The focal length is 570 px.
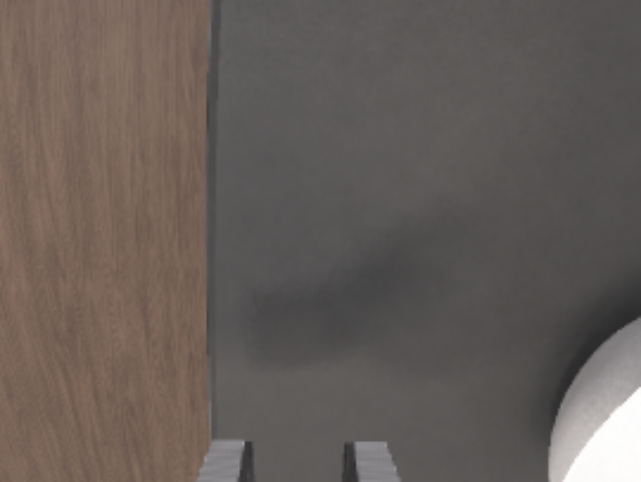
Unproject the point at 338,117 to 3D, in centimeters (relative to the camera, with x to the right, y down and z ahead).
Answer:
(0.5, -3.3, 14.7)

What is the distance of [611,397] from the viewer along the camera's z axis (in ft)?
0.550

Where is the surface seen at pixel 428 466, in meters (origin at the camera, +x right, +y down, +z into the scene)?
(0.048, 0.097, 0.229)

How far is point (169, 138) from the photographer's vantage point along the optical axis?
75.5 cm

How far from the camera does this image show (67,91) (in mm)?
689

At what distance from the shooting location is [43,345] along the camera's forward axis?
866 mm

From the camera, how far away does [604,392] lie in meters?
0.171

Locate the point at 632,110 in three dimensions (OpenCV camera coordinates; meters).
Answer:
(0.100, -0.045, 0.162)

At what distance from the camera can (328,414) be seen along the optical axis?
0.200 meters

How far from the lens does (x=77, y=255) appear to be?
0.805m

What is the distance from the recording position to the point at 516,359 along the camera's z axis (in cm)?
20.6

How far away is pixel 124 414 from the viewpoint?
97.4 cm
